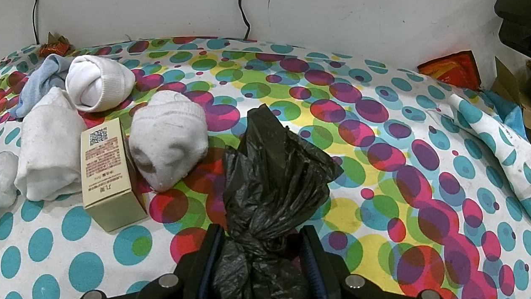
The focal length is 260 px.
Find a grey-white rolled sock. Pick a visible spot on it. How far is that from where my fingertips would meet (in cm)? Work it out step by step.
Where the fingertips would meet: at (261, 234), depth ≈ 12.9 cm
Grey-white rolled sock: at (169, 142), depth ≈ 12.8 cm
Ahead = object depth − fingertip depth = 12.8 − 12.9 = -0.1 cm
Right of the fingertips ≈ -4.8 cm
Down from the fingertips ≈ -4.7 cm
Straight-line distance = √(ahead² + right² + down²) = √((-0.1)² + (-4.8)² + (-4.7)²) = 6.7 cm
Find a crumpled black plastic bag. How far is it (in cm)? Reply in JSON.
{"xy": [276, 175], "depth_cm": 10.5}
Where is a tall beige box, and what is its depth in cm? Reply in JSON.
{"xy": [106, 172], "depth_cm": 11.8}
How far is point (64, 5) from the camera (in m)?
0.246
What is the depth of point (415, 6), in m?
0.198
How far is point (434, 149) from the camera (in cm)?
17.1
